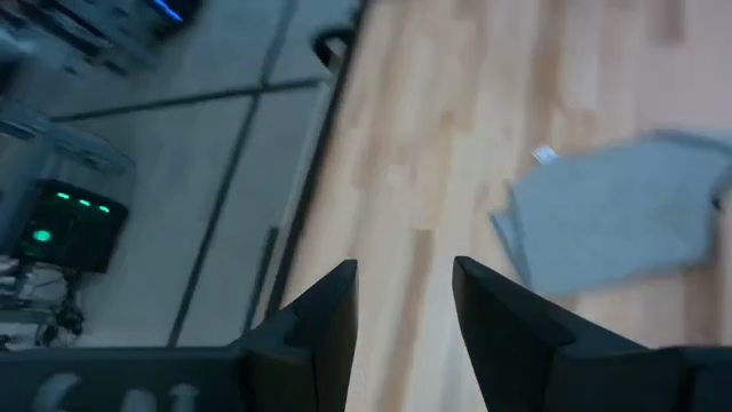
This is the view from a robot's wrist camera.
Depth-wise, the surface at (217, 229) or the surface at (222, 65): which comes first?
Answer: The surface at (217, 229), I think.
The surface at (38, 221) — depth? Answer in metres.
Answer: 2.15 meters.
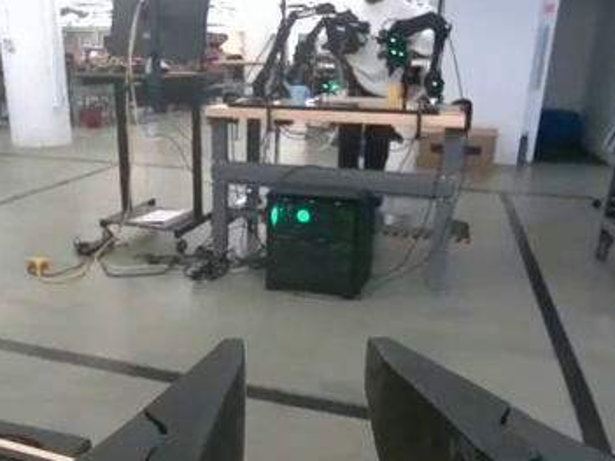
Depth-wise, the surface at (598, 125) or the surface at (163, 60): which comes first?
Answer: The surface at (163, 60), I think.
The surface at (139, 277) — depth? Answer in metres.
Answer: 2.90 meters.
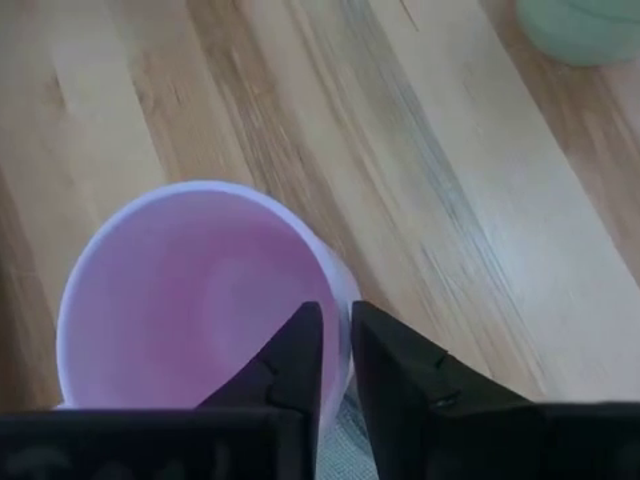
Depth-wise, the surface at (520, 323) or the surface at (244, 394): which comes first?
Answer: The surface at (244, 394), I think.
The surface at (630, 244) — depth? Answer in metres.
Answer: 0.19 meters.
